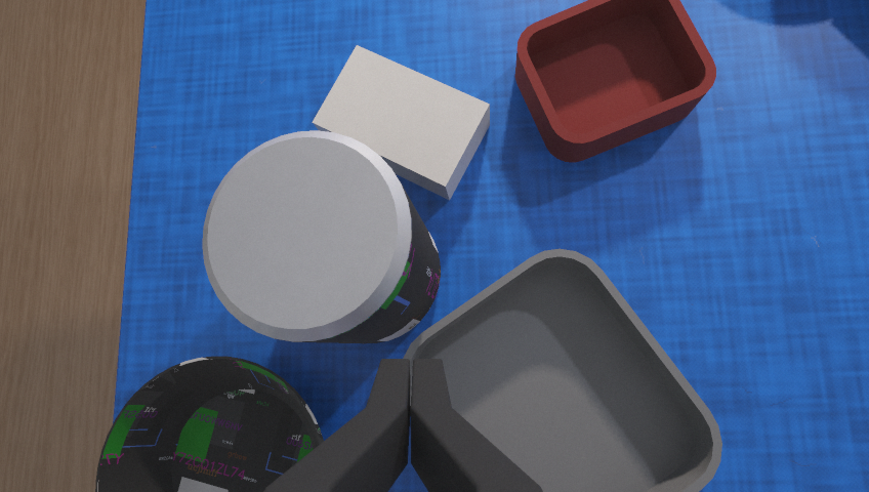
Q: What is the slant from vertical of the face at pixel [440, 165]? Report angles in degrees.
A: 90°
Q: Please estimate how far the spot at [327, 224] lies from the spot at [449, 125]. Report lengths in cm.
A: 11.4 centimeters
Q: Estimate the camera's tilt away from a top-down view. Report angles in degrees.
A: 12°
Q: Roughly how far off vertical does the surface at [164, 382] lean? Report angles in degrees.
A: 26°
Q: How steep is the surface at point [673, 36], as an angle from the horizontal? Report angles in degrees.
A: 90°
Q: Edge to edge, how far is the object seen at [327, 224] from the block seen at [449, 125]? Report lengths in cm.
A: 1.7 centimeters
